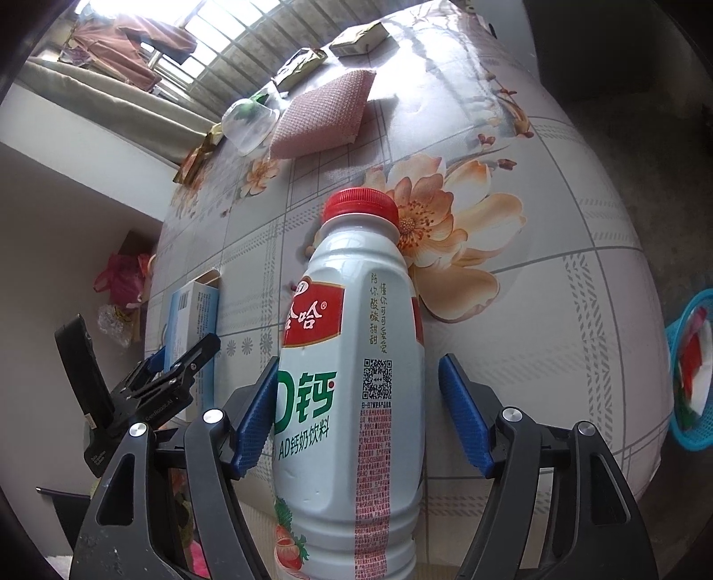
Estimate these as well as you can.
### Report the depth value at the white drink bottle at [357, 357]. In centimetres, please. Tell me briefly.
The white drink bottle at [357, 357] sits about 8.5 centimetres away.

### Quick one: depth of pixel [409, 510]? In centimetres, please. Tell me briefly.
7.3 centimetres or so.

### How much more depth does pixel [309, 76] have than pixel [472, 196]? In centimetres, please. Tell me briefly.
Looks like 17.4 centimetres.

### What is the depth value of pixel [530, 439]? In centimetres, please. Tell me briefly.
The depth is 5.9 centimetres.

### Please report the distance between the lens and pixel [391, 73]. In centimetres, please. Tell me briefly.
Roughly 19.6 centimetres.

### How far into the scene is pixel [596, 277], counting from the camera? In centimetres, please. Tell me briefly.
Its depth is about 8.3 centimetres.

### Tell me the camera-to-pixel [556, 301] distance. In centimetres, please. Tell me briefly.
It's about 9.1 centimetres away.

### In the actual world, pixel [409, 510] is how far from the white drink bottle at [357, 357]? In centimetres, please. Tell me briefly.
They're about 6.0 centimetres apart.

